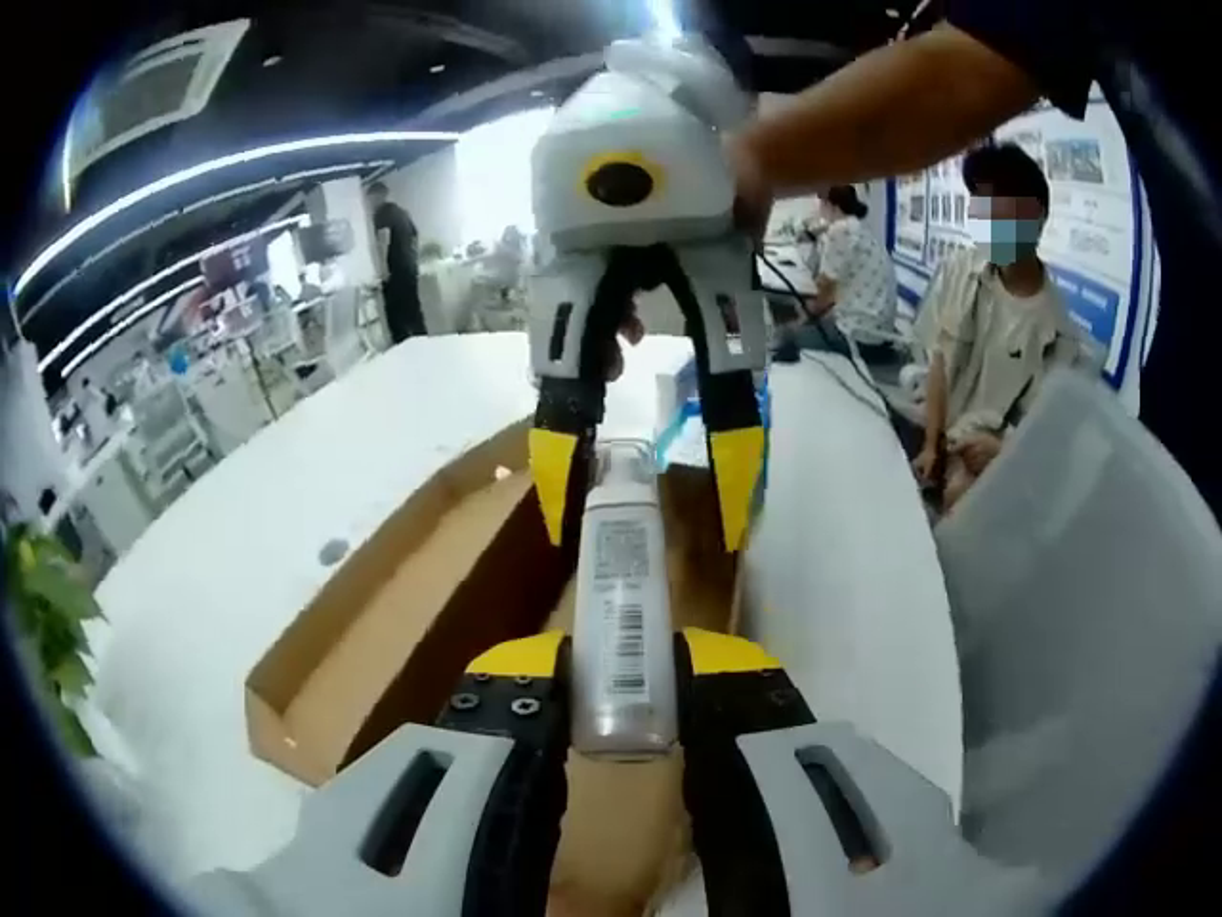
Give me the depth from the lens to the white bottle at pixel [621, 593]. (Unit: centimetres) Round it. 11 cm
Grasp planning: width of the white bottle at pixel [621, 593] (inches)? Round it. 1 in
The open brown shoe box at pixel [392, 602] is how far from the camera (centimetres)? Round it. 25 cm
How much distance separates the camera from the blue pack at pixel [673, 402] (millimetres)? 514 mm
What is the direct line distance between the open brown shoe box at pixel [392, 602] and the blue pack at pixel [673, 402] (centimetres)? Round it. 40 cm
